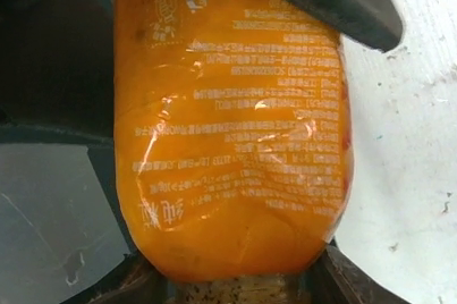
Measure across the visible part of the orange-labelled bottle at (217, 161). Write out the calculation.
Real span ~ 5.5 cm
Endpoints: (116, 161), (350, 161)
Apparent span = 350 - 116 = 234 px
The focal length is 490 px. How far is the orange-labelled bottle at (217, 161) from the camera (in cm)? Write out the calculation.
Distance from the camera = focal length * real span / apparent span = 490 * 5.5 / 234 = 11.5 cm
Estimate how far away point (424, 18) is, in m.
0.298
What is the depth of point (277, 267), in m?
0.112
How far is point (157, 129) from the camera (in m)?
0.111
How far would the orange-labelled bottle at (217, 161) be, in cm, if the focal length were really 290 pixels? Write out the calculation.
Distance from the camera = focal length * real span / apparent span = 290 * 5.5 / 234 = 6.8 cm
